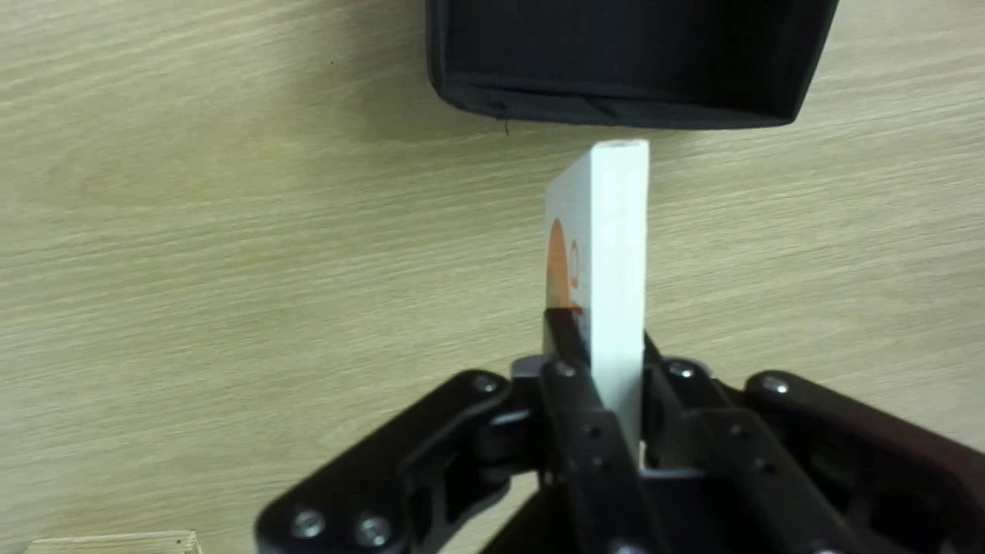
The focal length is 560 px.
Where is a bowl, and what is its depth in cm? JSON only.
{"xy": [623, 55], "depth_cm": 29.2}
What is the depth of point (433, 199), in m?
0.32
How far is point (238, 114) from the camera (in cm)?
28.9
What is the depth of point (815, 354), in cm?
39.0
